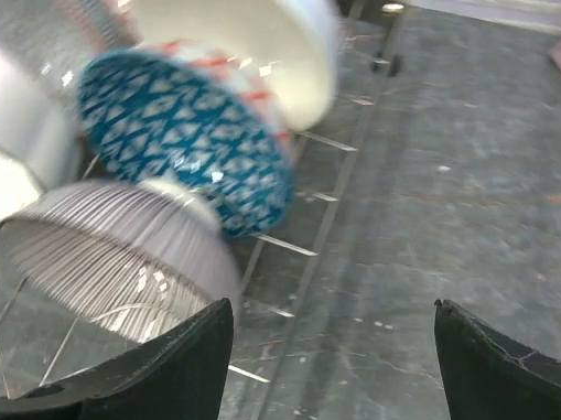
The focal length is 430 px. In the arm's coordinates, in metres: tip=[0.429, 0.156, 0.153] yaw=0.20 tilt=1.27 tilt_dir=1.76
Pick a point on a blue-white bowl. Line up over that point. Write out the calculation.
Blue-white bowl: pixel (160, 120)
Where the gripper would land: (329, 371)
Gap right in the picture ≈ -0.101 m
Gap up in the picture ≈ 0.133 m
Picture right, in the arm's axes = (cos(yaw), sin(yaw)) = (cos(0.20), sin(0.20)) = (0.980, 0.199)
Picture up, in the arm's axes = (-sin(yaw), cos(yaw)) = (-0.199, 0.980)
Move = gap right * picture right + gap up * picture up = -0.101 * (0.980, 0.199) + 0.133 * (-0.199, 0.980) = (-0.125, 0.110) m
Goal = tip + move = (0.429, 0.156) + (-0.125, 0.110) = (0.304, 0.266) m
Distance to move = sqrt((-0.125)^2 + 0.110^2) = 0.167 m
Lined up before the move (within 0.02 m)? 0.167 >= 0.02, so no
